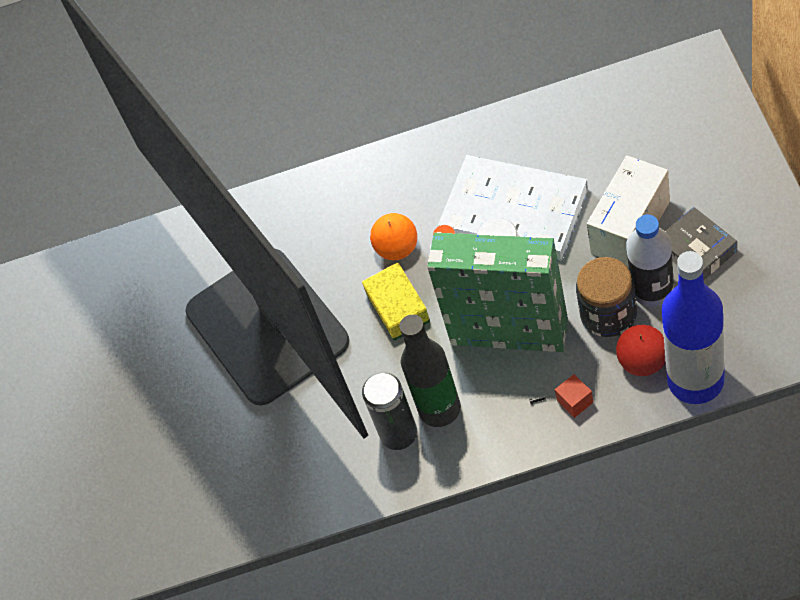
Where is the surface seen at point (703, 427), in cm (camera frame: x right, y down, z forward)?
(54.0, 22.7, 298.5)

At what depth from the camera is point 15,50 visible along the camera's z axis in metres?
3.74

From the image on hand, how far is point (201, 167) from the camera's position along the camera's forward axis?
1.95m

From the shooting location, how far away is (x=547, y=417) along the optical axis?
2269mm

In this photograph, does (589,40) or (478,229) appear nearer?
(478,229)

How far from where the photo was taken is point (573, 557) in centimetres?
290.3

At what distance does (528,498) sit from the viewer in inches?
117.07

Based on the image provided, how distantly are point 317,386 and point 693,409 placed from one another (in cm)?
52.2

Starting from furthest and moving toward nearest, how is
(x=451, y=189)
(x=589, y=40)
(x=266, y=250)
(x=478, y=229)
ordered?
(x=589, y=40) → (x=451, y=189) → (x=478, y=229) → (x=266, y=250)

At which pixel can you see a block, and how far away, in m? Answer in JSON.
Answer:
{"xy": [574, 395], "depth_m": 2.241}

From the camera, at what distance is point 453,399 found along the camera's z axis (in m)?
2.25

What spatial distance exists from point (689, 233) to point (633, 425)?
295 mm

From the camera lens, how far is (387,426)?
2.22 metres

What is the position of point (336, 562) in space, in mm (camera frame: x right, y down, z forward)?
(-113, 466, 2975)

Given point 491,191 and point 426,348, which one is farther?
point 491,191

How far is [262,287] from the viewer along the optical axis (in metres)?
2.13

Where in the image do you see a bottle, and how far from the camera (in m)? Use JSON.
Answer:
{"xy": [650, 261], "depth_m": 2.229}

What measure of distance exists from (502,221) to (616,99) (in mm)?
334

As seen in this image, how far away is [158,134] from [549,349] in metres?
0.61
